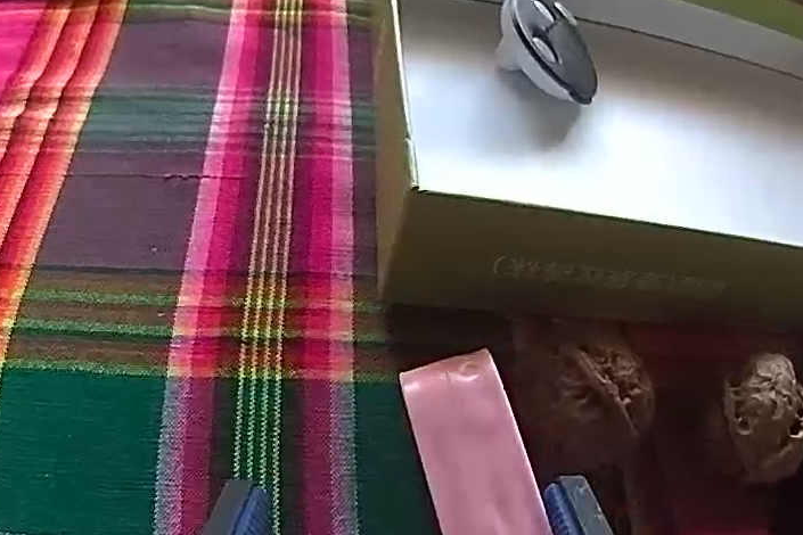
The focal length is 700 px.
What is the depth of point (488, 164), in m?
0.189
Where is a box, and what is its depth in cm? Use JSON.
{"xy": [697, 192], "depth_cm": 20.4}
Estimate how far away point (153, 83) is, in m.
0.189
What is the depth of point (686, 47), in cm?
25.7
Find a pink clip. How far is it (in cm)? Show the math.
Position in the image: (475, 464)
Opposite edges: (433, 504), (532, 472)
Size in pixels = √((532 − 433)² + (504 − 472)²) = 104 px
Real size ≈ 1.8 cm
Distance = focal length × real size / size in pixels = 700 × 1.8 / 104 = 12.1 cm
